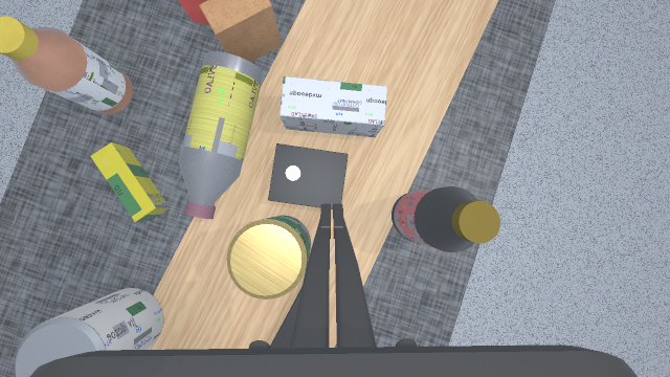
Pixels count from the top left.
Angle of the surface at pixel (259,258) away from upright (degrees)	90 deg
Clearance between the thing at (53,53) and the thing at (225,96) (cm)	8.9 cm
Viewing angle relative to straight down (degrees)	4 deg
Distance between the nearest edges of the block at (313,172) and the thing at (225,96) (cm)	3.1 cm
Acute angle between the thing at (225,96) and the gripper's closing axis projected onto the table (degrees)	77 deg
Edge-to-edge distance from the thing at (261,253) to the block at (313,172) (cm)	1.4 cm
